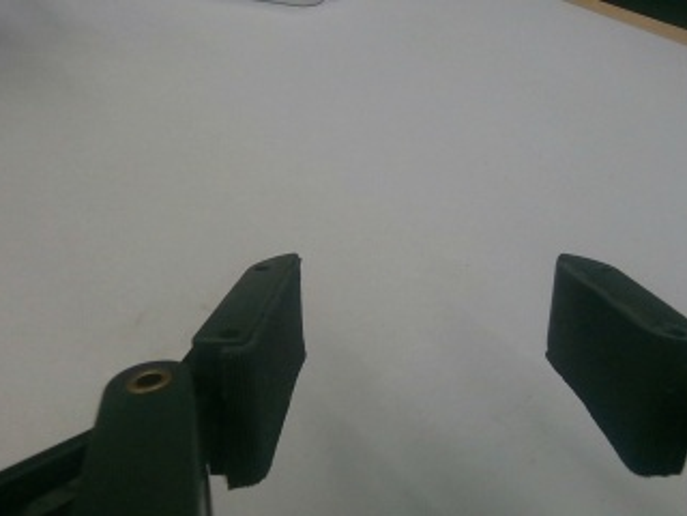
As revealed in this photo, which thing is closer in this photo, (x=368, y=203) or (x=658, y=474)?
(x=658, y=474)

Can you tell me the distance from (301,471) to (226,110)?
0.208 metres

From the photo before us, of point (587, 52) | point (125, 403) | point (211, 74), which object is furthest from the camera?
point (587, 52)

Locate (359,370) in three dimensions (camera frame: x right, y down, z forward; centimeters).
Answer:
(0.6, 3.9, 16.3)

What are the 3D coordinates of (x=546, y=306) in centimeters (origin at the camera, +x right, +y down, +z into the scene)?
(8.2, 1.9, 18.3)

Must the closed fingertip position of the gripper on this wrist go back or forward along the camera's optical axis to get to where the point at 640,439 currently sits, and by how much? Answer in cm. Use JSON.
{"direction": "back", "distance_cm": 4.0}

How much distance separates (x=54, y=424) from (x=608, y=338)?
0.158 meters

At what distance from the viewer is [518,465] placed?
14.1 centimetres

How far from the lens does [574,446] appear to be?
0.474ft

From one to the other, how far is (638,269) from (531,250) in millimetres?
47

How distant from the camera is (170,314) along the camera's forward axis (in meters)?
0.178

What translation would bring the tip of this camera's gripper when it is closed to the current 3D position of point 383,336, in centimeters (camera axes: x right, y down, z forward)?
(-0.2, 2.3, 6.1)

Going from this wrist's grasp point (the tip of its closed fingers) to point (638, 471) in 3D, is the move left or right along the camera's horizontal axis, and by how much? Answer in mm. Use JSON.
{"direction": "right", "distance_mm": 32}

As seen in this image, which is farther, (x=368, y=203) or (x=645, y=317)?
(x=368, y=203)

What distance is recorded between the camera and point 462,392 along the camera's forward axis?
0.516ft

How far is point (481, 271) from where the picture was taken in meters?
0.195

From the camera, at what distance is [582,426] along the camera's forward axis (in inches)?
5.85

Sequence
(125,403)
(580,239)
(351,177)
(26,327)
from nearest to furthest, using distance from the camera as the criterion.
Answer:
(125,403)
(26,327)
(580,239)
(351,177)

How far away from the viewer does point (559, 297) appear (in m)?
0.094

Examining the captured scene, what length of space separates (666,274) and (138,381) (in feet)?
0.699

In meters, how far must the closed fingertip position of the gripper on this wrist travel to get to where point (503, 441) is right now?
0.071

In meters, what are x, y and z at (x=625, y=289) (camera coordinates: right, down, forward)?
(0.051, 0.006, 0.081)

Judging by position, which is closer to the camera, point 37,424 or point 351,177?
point 37,424

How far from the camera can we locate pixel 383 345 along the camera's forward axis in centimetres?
17.0

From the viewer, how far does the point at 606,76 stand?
1.050ft

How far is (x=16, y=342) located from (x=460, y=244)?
174 millimetres

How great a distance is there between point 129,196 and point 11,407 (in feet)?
0.336
